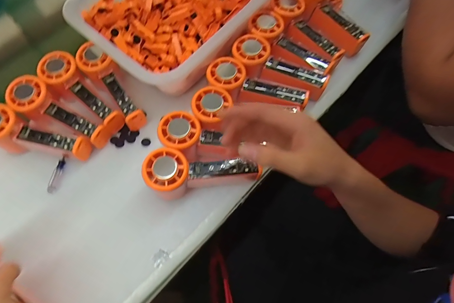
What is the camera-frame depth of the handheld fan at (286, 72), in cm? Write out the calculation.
Edges: (233, 43), (321, 94)
Physical size across the line of sight ≈ 15.7 cm
Size in the image = √((321 - 233)² + (94 - 43)²) = 102 px
Focal length ≈ 270 px
Distance = focal length × physical size / size in the image = 270 × 15.7 / 102 = 41.6 cm
